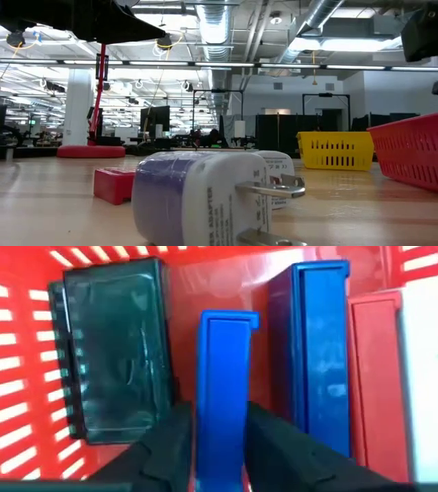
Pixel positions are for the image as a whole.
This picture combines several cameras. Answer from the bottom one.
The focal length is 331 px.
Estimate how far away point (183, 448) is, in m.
0.08
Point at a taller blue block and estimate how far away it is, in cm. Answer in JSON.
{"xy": [317, 346], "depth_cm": 9.2}
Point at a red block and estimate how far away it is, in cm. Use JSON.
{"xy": [370, 378], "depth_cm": 9.3}
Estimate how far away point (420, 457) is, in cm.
9.3
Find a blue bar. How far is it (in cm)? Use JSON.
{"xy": [222, 391], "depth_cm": 8.5}
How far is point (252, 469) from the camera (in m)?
0.09
